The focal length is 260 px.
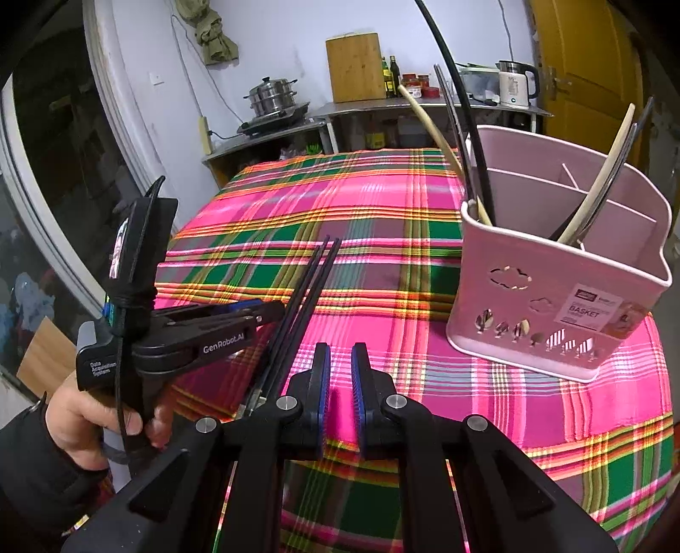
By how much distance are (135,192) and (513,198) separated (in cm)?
207.1

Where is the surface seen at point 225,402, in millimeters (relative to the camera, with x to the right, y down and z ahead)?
(-93, 97, 189)

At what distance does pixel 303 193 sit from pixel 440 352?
0.340 meters

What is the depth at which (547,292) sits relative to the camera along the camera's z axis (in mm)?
108

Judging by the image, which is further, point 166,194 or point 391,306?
point 166,194

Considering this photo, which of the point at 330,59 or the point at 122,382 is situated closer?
the point at 122,382

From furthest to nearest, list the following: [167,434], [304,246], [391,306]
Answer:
[304,246], [391,306], [167,434]

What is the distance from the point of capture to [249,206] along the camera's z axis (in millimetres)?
437

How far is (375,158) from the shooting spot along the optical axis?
1.570 ft

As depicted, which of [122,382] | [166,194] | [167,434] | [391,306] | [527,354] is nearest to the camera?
[122,382]

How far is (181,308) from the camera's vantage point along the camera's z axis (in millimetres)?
195

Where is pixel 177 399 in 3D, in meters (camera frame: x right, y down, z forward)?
(-0.151, 0.107, 0.198)

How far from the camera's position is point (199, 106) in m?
1.061

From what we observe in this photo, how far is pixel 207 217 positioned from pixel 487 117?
4.781ft

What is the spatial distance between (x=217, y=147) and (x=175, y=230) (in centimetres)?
55.0

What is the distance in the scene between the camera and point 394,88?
113.3cm

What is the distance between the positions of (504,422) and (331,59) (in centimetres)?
169.5

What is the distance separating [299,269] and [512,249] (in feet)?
0.723

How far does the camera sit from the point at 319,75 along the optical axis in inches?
47.08

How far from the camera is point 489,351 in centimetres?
16.5

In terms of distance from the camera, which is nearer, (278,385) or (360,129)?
(278,385)

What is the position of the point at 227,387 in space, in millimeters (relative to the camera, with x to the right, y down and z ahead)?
(-95, 87, 199)

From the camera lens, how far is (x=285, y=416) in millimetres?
71
